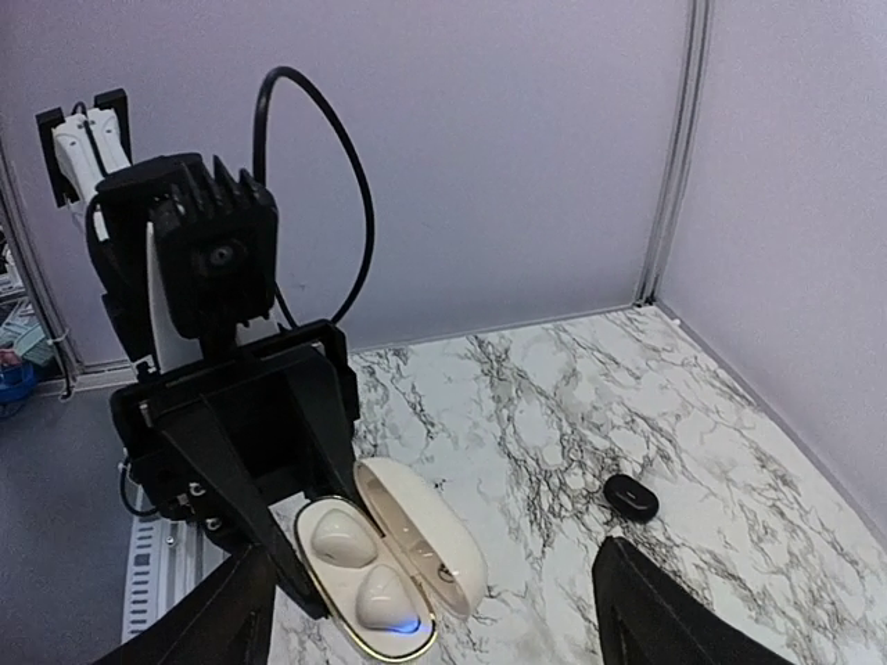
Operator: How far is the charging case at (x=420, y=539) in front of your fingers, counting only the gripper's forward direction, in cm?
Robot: 2.1 cm
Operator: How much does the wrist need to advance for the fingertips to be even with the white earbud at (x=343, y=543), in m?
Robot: 0.017 m
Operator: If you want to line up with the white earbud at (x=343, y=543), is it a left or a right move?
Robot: left
